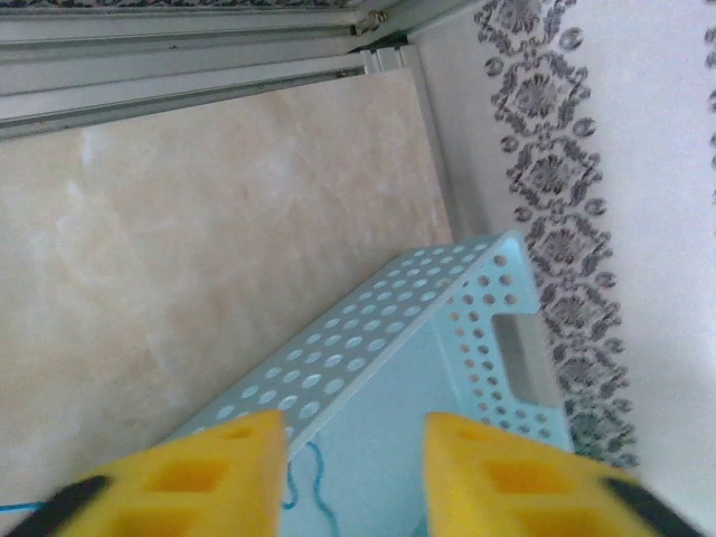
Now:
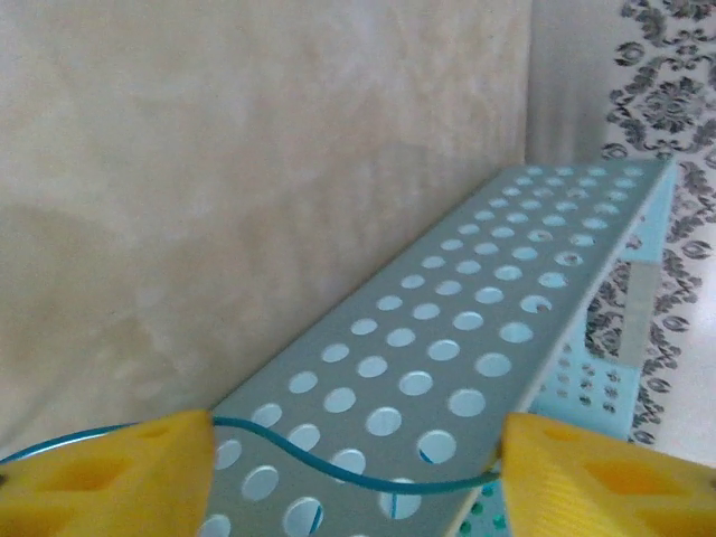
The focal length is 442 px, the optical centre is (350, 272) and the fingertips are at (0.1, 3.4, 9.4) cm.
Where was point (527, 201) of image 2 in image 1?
[413, 270]
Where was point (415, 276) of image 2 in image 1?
[316, 335]
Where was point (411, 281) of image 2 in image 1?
[313, 338]
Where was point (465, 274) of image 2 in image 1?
[347, 329]
